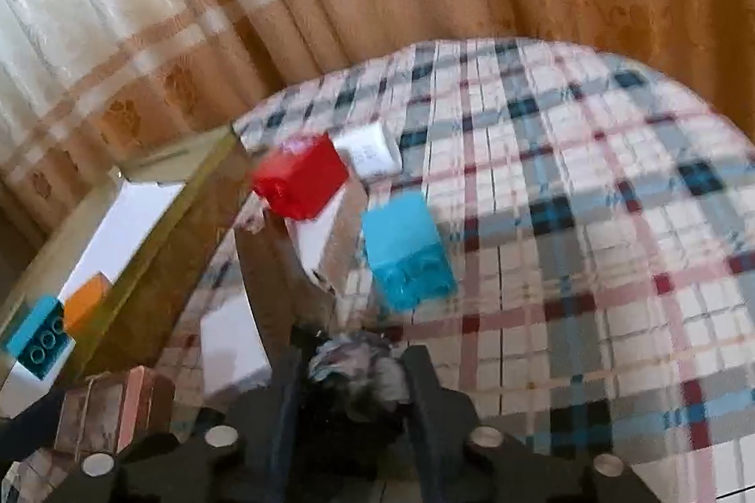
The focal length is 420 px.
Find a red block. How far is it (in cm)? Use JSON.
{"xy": [301, 173], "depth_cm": 21.2}
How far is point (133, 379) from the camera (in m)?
0.127
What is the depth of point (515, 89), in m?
0.272
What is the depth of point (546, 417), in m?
0.121
